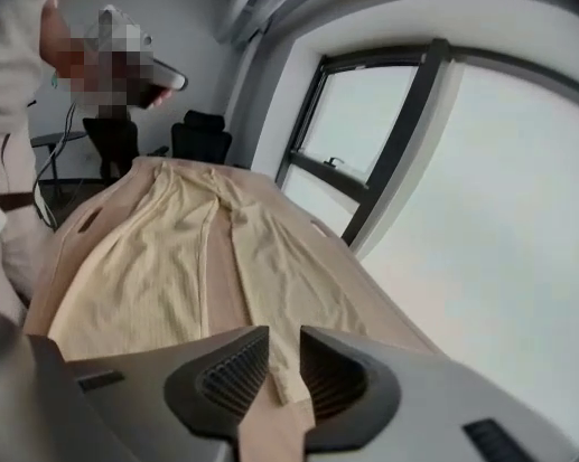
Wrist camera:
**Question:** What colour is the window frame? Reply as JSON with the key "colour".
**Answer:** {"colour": "black"}

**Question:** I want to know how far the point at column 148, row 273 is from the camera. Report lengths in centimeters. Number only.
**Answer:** 21

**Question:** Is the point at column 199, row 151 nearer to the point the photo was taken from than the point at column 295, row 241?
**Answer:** No

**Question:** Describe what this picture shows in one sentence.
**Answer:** A gripper faces a table with a piece of fabric laid out on it, in a room with large windows and a person standing at the left.

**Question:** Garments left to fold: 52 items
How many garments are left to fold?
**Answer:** 52 items

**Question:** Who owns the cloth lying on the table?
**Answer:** The photo can't show that.

